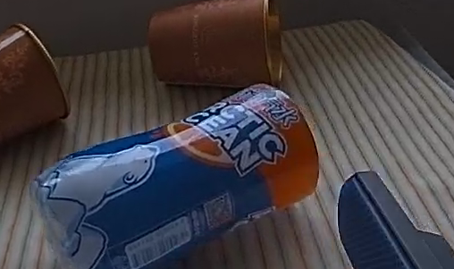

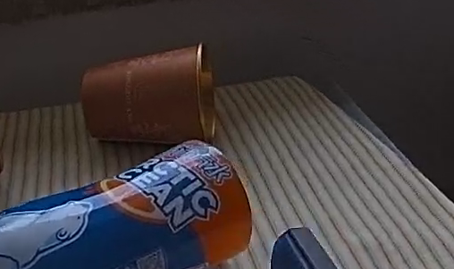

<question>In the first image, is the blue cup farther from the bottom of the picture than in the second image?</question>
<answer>yes</answer>
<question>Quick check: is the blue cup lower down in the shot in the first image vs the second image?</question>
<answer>no</answer>
